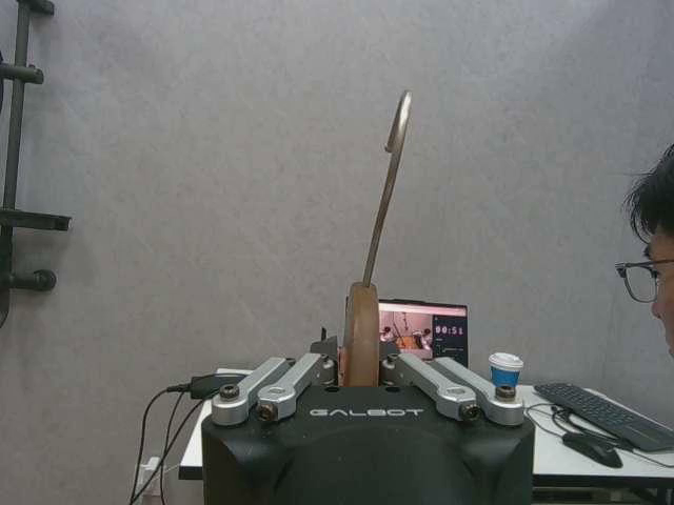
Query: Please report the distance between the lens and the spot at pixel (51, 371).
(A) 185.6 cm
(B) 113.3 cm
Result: B
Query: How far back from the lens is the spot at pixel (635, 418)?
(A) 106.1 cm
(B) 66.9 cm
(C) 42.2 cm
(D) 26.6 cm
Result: A
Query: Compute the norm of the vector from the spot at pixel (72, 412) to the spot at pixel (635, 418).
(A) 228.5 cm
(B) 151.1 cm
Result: B
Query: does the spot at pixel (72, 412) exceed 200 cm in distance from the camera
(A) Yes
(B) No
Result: B
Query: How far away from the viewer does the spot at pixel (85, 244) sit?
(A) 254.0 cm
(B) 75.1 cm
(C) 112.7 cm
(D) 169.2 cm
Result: C
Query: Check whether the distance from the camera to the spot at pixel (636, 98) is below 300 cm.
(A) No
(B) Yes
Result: B
